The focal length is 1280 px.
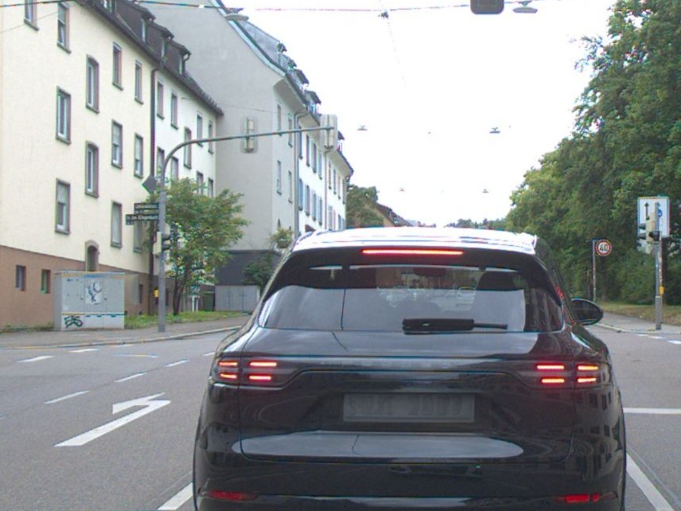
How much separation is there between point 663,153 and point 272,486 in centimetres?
4200

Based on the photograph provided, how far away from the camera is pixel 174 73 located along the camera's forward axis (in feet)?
191

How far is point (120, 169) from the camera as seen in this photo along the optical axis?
167ft

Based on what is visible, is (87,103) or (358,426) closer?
(358,426)

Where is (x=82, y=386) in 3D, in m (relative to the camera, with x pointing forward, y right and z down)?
(18.25, -3.51, 1.72)

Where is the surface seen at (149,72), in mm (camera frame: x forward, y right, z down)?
(55440, -7909, -7349)

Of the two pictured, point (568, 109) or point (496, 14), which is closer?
point (496, 14)

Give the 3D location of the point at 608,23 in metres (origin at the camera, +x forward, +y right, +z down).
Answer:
(45.45, 9.59, -7.96)

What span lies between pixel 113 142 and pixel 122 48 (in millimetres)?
3884

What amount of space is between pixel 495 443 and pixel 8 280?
34791 mm

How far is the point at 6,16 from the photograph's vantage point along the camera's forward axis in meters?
38.9

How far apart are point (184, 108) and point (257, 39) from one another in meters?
10.8

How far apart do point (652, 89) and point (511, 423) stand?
131 feet

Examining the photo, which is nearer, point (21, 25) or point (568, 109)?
point (21, 25)

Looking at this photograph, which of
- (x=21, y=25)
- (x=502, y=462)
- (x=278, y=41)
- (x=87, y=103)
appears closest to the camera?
(x=502, y=462)

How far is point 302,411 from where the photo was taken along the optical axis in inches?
215

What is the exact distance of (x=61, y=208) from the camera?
43.5m

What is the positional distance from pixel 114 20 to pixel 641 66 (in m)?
20.8

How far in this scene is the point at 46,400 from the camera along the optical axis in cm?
1627

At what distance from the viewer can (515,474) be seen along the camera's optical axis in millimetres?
5242

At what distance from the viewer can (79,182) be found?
4546cm

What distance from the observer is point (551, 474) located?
528 cm

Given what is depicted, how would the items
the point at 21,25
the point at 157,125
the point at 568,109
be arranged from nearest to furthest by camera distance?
the point at 21,25 < the point at 157,125 < the point at 568,109
